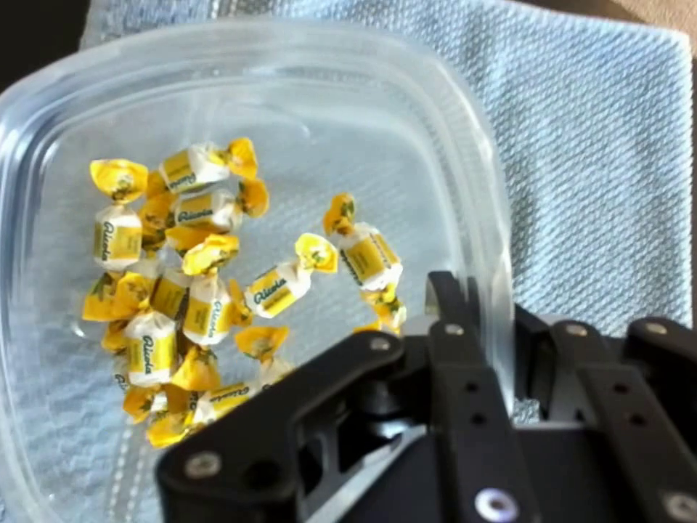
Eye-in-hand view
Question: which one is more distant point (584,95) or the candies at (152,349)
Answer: point (584,95)

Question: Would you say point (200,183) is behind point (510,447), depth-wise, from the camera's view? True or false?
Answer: true

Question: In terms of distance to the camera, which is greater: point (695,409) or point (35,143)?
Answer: point (35,143)

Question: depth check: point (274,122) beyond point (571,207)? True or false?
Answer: false

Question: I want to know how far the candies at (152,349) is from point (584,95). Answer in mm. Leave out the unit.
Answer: 268

